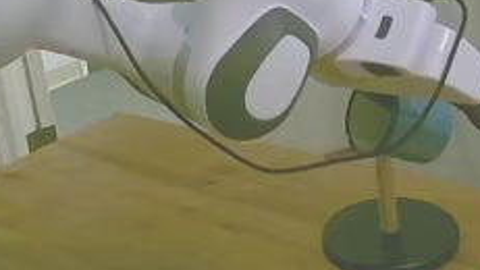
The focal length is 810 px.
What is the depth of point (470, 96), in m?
0.68
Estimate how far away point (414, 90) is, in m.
0.73
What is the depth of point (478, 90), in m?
0.68
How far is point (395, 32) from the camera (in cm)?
66.3
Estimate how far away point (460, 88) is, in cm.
66.9
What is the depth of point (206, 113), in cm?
62.3
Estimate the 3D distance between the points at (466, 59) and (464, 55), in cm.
0.4
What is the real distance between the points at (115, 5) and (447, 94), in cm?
29.5
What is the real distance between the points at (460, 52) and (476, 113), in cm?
11.1
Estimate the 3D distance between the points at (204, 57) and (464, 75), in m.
0.22
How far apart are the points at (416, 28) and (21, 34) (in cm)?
31.8
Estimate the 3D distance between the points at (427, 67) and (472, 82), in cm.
4.7
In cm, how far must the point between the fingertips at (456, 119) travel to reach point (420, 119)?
4.1
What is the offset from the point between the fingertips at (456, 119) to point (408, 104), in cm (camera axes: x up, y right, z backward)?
1.3, -4.6, -1.4
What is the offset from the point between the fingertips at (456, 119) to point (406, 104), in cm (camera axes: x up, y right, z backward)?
1.4, -4.9, -1.2
